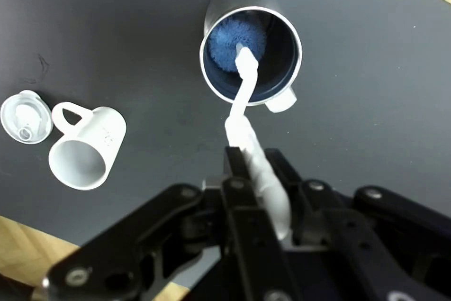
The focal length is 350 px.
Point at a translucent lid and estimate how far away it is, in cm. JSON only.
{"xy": [25, 116], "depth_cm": 58.6}
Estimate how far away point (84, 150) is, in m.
0.539
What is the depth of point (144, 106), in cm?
57.2
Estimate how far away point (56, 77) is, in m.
0.562
